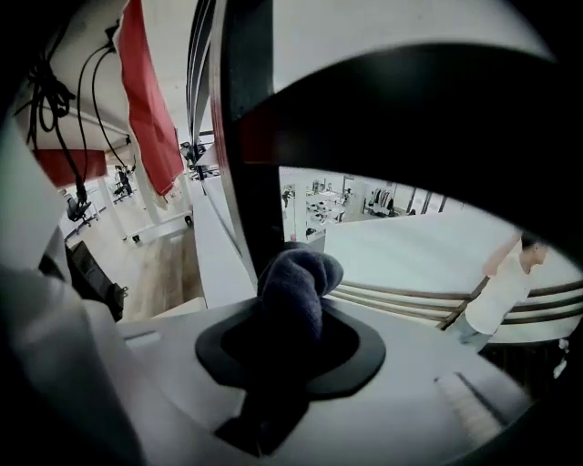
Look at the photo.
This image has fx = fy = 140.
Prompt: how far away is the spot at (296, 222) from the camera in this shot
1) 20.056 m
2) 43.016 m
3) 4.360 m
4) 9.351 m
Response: 3

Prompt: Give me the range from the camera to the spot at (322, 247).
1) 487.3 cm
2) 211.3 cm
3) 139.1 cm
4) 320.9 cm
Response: 1

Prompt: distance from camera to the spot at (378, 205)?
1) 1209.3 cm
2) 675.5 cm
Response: 2

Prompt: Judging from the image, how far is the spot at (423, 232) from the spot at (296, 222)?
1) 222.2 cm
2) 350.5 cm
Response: 2

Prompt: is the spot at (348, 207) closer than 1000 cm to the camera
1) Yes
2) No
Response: 1

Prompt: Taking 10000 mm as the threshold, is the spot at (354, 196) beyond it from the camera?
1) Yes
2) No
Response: 2

